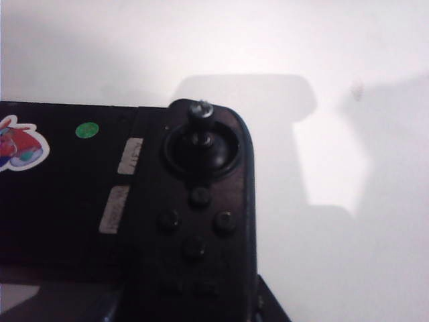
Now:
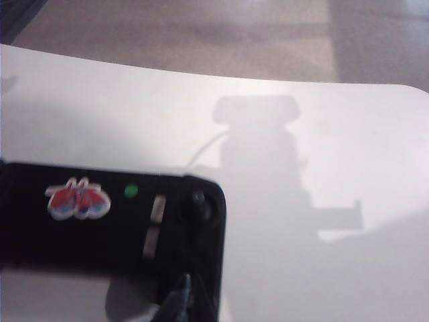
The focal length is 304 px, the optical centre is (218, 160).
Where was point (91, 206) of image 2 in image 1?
[16, 153]
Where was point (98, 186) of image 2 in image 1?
[33, 124]
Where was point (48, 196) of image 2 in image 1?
out of view
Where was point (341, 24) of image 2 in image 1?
out of view
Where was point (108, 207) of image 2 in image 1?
[45, 154]
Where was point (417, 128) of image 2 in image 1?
out of view
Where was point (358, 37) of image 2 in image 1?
out of view
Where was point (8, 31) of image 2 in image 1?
out of view
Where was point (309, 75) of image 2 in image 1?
hidden
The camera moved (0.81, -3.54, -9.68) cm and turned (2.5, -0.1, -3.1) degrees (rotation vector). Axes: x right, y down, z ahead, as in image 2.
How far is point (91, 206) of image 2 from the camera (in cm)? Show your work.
Same point in image 1: (16, 153)
Lens distortion: small
Without the rotation = (16, 153) rotated by (-2.5, 0.1, 3.1) degrees = (17, 155)
Shift in x = 17 − 91 = -74 px
Pixels from centre = 17 − 218 = -201 px
Depth = (focal length × move right − pixels from centre × move ahead) ÷ shift = (304 × 0.81 − (-201) × (-9.68)) ÷ (-74) = (246.24 − 1945.68) ÷ (-74) = -1699.44 ÷ (-74) = 23.0 cm
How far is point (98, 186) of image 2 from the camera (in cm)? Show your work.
Same point in image 1: (33, 124)
Lens distortion: small
Without the rotation = (33, 124) rotated by (-2.5, 0.1, 3.1) degrees = (36, 128)
Shift in x = 36 − 98 = -62 px
Pixels from centre = 36 − 218 = -182 px
Depth = (focal length × move right − pixels from centre × move ahead) ÷ shift = (304 × 0.81 − (-182) × (-9.68)) ÷ (-62) = (246.24 − 1761.76) ÷ (-62) = -1515.52 ÷ (-62) = 24.4 cm
